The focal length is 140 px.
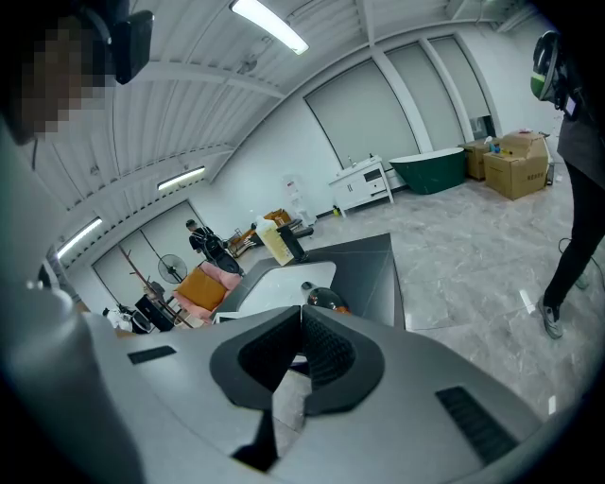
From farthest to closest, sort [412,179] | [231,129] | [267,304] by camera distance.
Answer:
[231,129] → [412,179] → [267,304]

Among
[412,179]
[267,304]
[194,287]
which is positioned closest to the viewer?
[267,304]

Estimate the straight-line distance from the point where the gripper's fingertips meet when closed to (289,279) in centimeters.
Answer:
49.6

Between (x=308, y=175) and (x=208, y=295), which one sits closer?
(x=208, y=295)

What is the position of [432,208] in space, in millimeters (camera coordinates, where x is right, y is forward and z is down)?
(1714, 1496, -369)

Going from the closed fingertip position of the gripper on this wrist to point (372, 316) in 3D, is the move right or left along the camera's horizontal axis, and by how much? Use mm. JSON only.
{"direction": "right", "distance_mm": 159}

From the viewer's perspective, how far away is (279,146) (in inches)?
112.66

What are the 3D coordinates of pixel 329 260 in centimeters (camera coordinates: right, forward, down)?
(10.2, 54.7, 9.5)

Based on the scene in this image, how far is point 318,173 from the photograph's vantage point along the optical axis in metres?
2.92

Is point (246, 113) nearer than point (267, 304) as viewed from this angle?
No

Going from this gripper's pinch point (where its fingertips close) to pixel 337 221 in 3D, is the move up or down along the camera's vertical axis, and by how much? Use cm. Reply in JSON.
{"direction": "up", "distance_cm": 33.4}

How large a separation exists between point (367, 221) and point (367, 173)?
2.607 feet

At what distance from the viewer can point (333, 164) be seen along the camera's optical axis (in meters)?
2.70

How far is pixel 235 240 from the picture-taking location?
4480mm

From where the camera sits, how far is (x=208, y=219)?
4075 millimetres

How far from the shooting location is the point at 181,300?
1.22 meters

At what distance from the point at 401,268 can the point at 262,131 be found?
3.66m

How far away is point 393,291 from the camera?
0.29 m

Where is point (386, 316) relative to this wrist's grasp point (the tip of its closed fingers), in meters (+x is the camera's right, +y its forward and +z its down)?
(0.182, 0.147, 0.116)

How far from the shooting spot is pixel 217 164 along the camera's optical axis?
3553 millimetres

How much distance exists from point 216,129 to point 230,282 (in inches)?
113.12

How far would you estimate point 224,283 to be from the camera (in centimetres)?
152.2

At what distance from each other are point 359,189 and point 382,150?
0.95m

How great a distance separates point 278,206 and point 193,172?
220.5cm

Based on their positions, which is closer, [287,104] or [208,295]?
[208,295]

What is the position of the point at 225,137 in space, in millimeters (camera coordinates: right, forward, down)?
(-1779, 2644, -2258)

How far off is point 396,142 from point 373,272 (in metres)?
2.90
